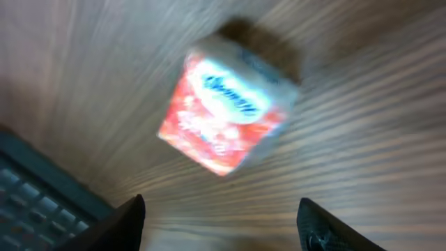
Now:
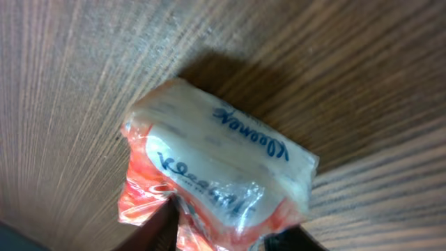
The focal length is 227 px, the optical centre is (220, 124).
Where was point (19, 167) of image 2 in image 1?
[74, 93]
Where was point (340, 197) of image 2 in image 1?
[327, 119]
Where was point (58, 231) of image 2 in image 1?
[91, 157]
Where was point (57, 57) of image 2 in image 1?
out of view
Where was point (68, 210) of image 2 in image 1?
[107, 135]
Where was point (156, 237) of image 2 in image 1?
on the gripper
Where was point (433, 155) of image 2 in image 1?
[390, 85]
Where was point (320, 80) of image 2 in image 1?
[323, 25]
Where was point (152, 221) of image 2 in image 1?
on the gripper
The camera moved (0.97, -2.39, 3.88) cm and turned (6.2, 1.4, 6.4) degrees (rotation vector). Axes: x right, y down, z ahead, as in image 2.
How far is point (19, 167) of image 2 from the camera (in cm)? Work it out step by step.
Same point in image 1: (74, 93)
Lens distortion: small
Without the rotation = (74, 93) rotated by (-6.2, -1.4, -6.4) degrees = (66, 134)
Disparity in x = 66 − 19 = 47 px
Pixels from centre = 66 − 220 = -154 px
Depth = (focal length × move right − pixels from centre × move ahead) ÷ disparity = (227 × 0.97 − (-154) × 3.88) ÷ 47 = (220.19 − (-597.52)) ÷ 47 = 817.71 ÷ 47 = 17.4 cm
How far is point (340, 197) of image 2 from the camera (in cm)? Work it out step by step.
Same point in image 1: (327, 119)
Lens distortion: small
Without the rotation = (327, 119) rotated by (-6.2, -1.4, -6.4) degrees = (321, 132)
Disparity in y = 132 − 197 = -65 px
Pixels from centre = 132 − 124 = 8 px
Depth = (focal length × move down − pixels from centre × move ahead) ÷ disparity = (227 × (-2.39) − 8 × 3.88) ÷ (-65) = (-542.53 − 31.04) ÷ (-65) = -573.57 ÷ (-65) = 8.8 cm
